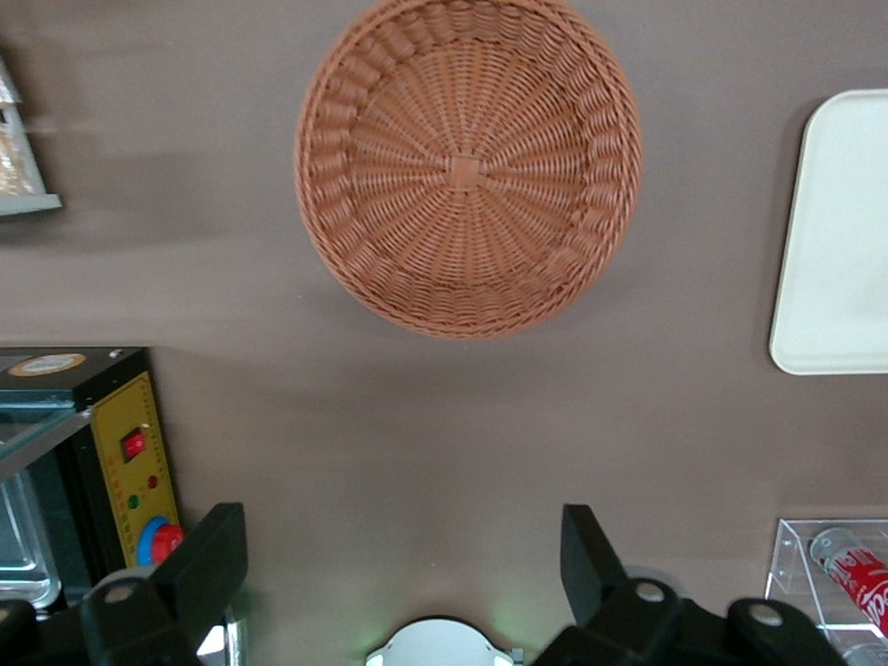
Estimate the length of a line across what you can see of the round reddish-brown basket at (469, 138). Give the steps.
Physical size ≈ 28.8 cm
Edge pixels: (297, 169), (638, 169)
Size in pixels = 638 - 297 = 341 px
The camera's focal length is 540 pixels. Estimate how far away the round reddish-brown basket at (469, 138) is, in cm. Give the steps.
Depth = focal length · physical size / size in pixels = 540 · 28.8 / 341 = 45.6 cm
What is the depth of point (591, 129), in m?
0.469
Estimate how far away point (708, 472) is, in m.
0.597
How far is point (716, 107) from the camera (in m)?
0.482
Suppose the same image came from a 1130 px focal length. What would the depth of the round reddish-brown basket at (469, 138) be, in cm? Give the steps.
Depth = focal length · physical size / size in pixels = 1130 · 28.8 / 341 = 95.4 cm
